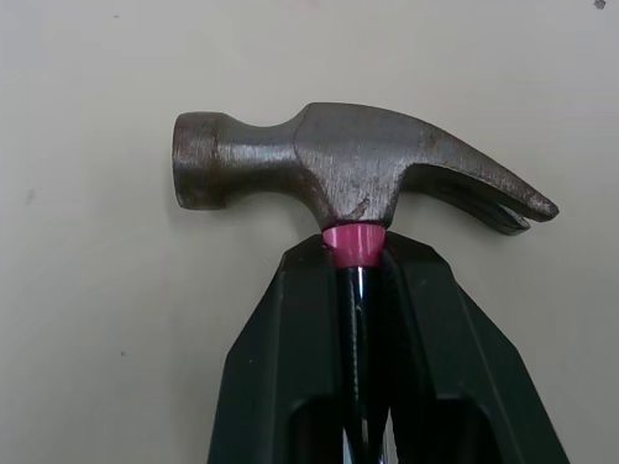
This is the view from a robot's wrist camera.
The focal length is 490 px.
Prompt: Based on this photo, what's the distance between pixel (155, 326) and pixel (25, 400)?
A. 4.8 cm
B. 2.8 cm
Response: B. 2.8 cm

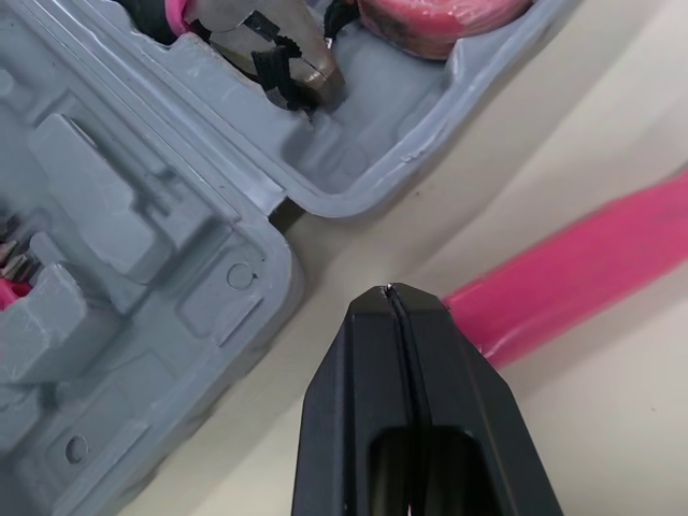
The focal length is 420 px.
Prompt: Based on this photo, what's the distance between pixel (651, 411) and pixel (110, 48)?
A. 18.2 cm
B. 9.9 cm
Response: A. 18.2 cm

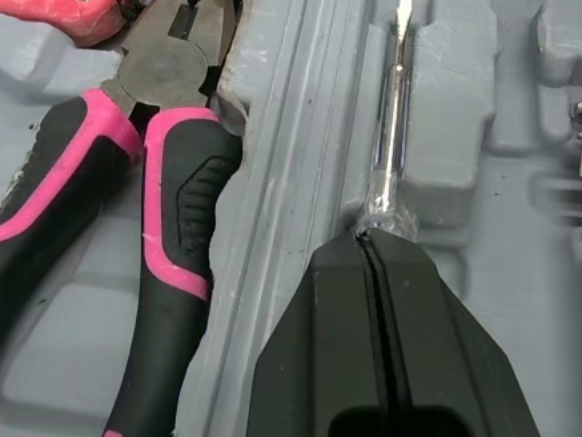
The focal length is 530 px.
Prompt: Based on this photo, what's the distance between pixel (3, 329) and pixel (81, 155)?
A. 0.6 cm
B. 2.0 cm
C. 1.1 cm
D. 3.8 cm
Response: D. 3.8 cm

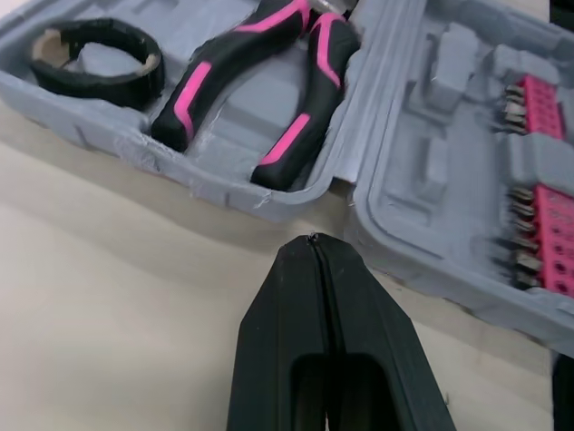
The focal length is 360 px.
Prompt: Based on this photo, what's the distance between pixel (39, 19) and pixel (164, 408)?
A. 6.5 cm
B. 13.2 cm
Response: B. 13.2 cm

